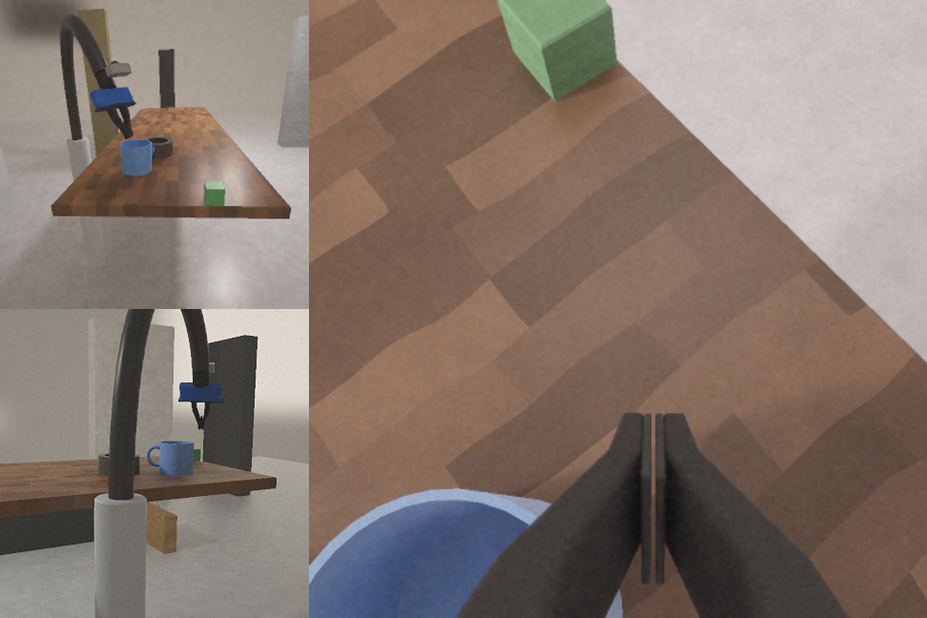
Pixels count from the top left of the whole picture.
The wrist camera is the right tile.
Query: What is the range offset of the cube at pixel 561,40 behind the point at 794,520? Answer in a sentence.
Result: The additional distance from the camera to the cube at pixel 561,40, beyond the point at 794,520, is 4.0cm.
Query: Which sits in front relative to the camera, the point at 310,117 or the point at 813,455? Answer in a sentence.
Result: Of the point at 310,117 and the point at 813,455, nearest the camera position is the point at 813,455.
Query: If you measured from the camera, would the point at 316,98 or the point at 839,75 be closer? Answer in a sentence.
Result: Comparing how far the point at 316,98 and the point at 839,75 are from the camera, the nearer is the point at 316,98.
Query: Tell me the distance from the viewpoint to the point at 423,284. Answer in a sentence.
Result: From the viewpoint of this photo, the point at 423,284 is 29.5cm away.
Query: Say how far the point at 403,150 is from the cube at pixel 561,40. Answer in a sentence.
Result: distance from the point at 403,150 to the cube at pixel 561,40 is roughly 9.9cm
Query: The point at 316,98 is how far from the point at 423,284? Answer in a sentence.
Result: The estimated distance from the point at 316,98 to the point at 423,284 is 12.7cm.
